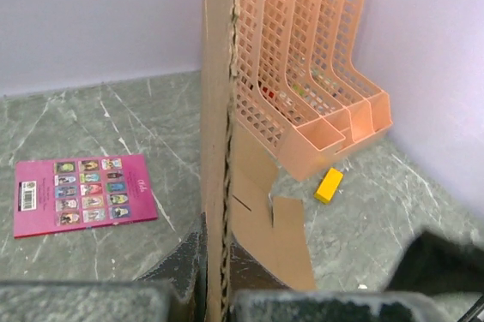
est. length of the pink printed card (cm): 19.7
distance from camera to the pink printed card (cm): 50.3
depth reading for the yellow block (cm): 63.3
